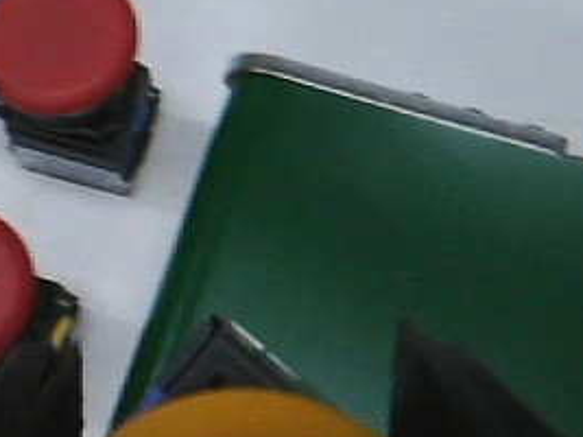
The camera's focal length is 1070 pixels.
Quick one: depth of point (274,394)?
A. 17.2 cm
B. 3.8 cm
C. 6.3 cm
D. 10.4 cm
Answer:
D
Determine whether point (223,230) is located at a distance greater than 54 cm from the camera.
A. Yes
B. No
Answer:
B
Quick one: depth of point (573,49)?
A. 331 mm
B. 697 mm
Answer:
A
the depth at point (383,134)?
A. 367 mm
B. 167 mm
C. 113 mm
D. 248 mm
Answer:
D
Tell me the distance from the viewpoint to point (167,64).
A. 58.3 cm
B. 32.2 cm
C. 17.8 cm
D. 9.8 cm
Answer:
B
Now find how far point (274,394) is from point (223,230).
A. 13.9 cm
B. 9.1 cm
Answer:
A
